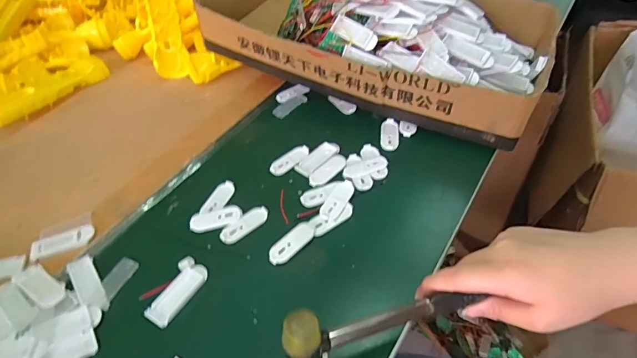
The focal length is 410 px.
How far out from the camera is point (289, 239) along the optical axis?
0.377 meters

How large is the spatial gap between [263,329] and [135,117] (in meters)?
0.341

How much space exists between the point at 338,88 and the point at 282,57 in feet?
0.254

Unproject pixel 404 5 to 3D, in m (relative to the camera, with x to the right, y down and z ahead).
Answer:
(0.092, -0.187, 0.436)

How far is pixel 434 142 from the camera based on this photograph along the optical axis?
1.531 ft

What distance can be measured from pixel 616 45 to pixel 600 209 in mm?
559

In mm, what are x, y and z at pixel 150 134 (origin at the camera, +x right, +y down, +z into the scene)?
(-205, -54, 494)

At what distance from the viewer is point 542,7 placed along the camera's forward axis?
1.693 feet

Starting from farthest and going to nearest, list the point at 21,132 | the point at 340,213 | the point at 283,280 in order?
the point at 21,132
the point at 340,213
the point at 283,280

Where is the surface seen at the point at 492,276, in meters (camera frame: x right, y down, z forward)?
(0.121, 0.068, 0.282)

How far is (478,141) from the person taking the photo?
444 millimetres

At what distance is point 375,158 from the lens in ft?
1.453

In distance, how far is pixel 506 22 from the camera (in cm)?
55.2

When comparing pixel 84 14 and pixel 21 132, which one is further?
pixel 84 14

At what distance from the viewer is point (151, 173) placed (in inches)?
17.55

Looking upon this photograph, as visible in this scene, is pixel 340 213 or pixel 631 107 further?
pixel 631 107

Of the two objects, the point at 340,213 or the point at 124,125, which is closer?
the point at 340,213

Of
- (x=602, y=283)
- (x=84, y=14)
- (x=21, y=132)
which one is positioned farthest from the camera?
(x=84, y=14)

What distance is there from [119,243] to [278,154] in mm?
188

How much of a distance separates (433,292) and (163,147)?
1.114 feet

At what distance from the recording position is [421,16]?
0.428 m

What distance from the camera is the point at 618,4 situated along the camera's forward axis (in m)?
1.119

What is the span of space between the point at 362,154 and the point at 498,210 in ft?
2.571
